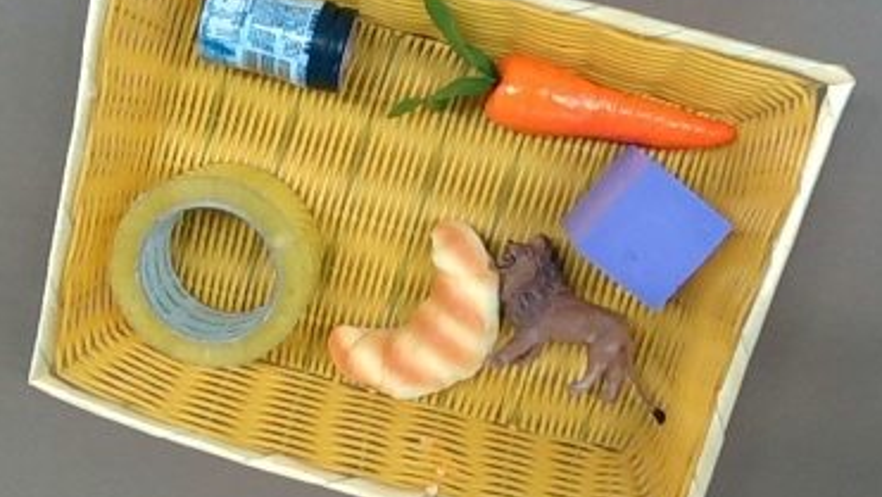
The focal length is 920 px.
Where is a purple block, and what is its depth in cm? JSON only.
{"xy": [640, 227], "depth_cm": 48.3}
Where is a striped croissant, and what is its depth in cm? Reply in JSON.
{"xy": [445, 341], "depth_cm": 53.2}
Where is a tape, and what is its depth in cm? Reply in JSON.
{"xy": [186, 329], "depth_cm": 52.7}
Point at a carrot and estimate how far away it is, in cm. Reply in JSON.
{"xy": [536, 96], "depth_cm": 50.0}
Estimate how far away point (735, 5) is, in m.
0.522
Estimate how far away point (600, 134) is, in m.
0.514
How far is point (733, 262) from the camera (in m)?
0.514
